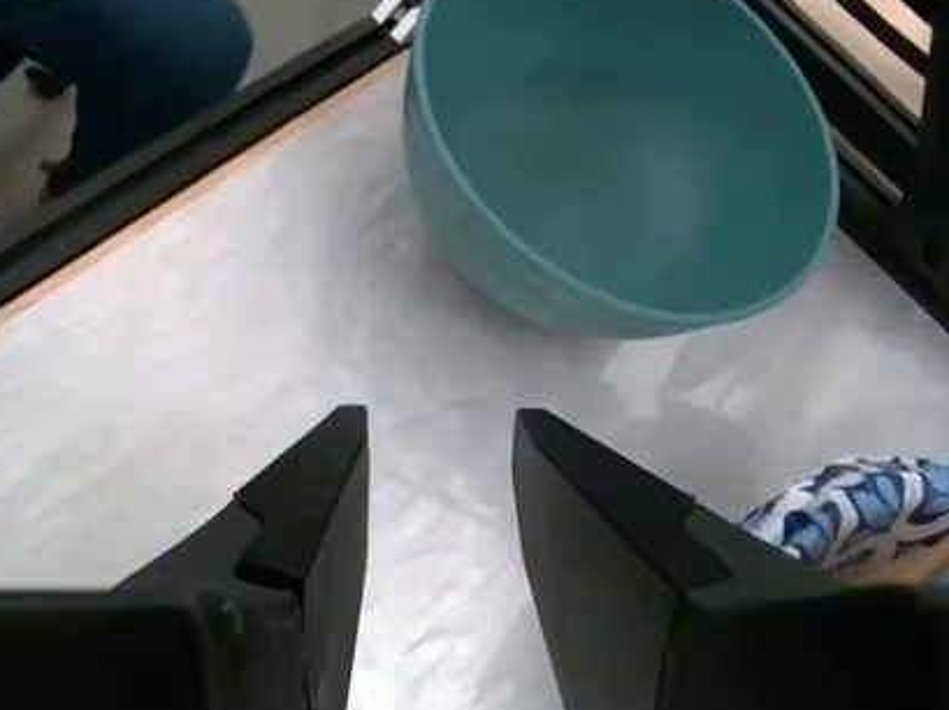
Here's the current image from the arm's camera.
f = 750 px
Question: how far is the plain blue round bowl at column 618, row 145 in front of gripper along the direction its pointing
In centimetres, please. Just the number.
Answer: 20.1

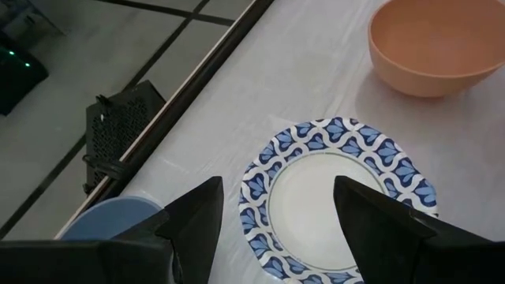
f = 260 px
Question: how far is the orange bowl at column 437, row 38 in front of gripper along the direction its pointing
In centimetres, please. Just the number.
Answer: 28.5

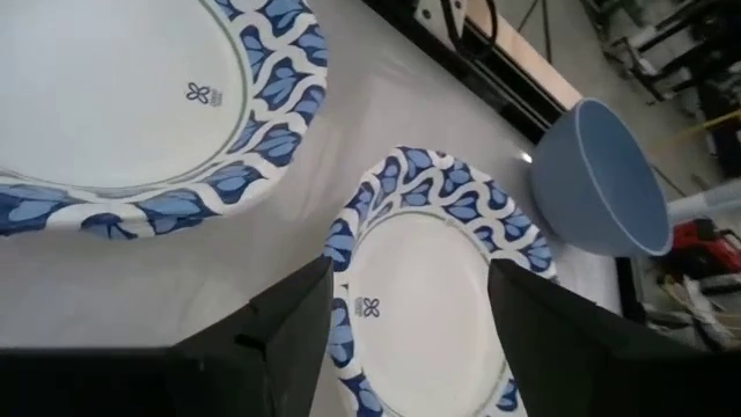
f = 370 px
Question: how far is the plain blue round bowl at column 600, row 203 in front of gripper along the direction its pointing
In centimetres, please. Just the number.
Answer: 17.1

